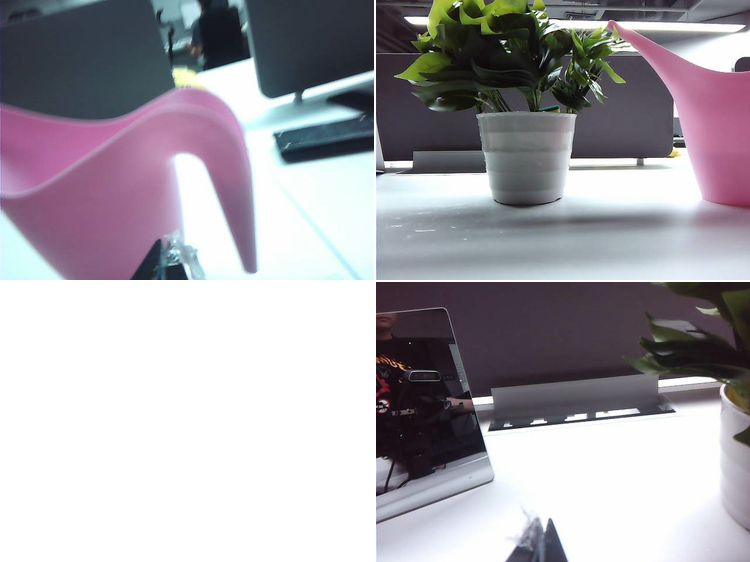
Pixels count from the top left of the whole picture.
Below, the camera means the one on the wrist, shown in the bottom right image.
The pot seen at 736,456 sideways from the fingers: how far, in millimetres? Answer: right 167 millimetres
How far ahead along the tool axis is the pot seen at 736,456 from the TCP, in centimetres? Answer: 14.1 centimetres
